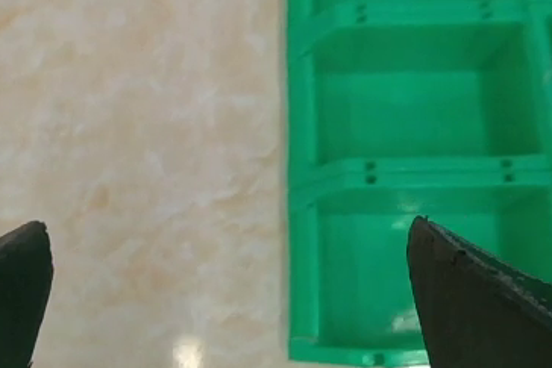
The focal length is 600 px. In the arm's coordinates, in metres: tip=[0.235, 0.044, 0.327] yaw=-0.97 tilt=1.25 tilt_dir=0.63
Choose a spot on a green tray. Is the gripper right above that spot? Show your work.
Green tray: pixel (510, 43)
Going straight down, the gripper lands at: (279, 334)
Error right in the picture ≈ 0.180 m
Error up in the picture ≈ 0.201 m
Picture right, in the arm's axes = (cos(yaw), sin(yaw)) = (cos(-0.97), sin(-0.97)) = (0.565, -0.825)
Picture up, in the arm's axes = (-sin(yaw), cos(yaw)) = (0.825, 0.565)
Move = error right * picture right + error up * picture up = 0.180 * (0.565, -0.825) + 0.201 * (0.825, 0.565) = (0.268, -0.035) m
Target = tip + move = (0.235, 0.044) + (0.268, -0.035) = (0.503, 0.009) m
Length of the move = sqrt(0.268^2 + (-0.035)^2) = 0.270 m
Lined up (within 0.02 m)? 0.270 >= 0.02, so no
